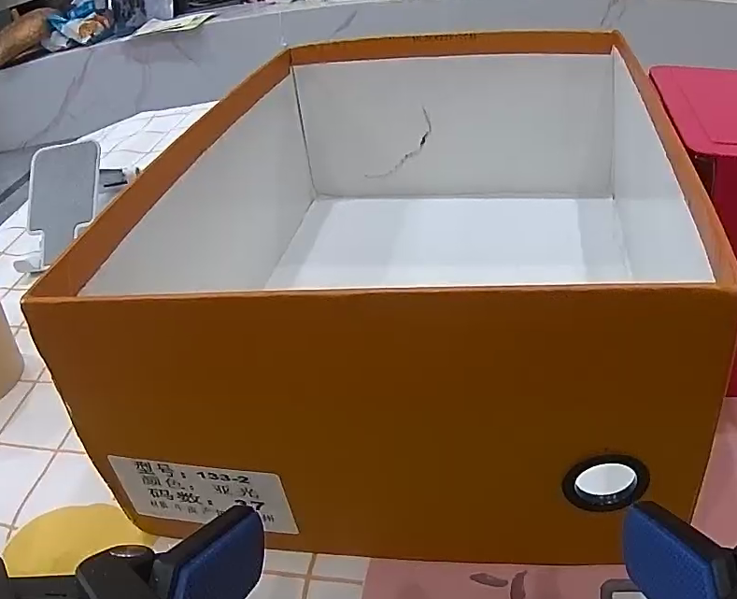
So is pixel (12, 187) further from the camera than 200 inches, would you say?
No.
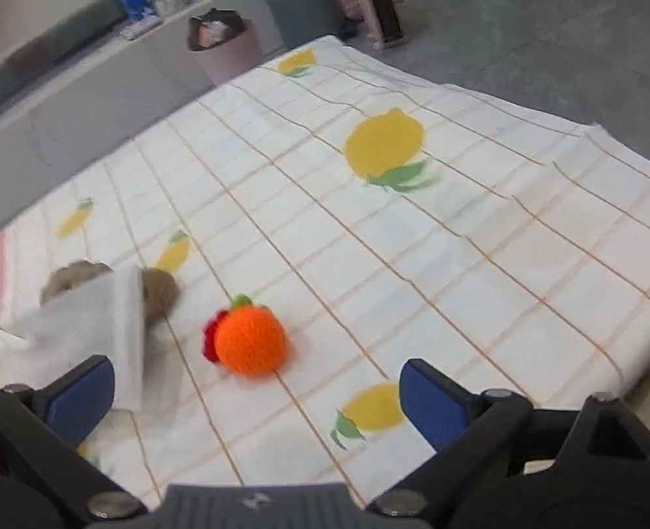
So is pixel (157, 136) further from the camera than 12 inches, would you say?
Yes.
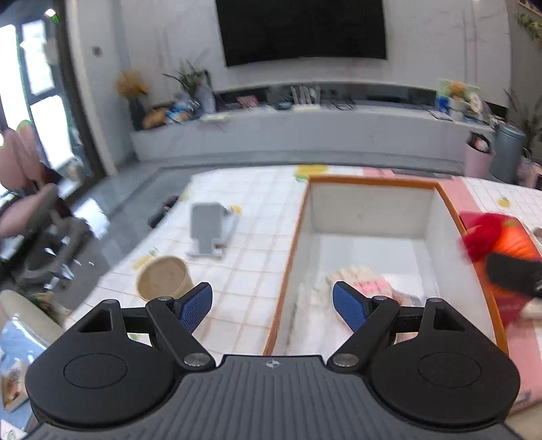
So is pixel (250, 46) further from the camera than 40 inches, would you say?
Yes.
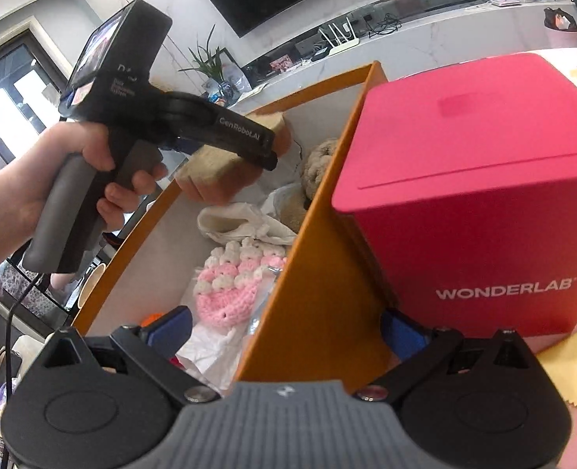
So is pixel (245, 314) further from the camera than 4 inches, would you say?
Yes.
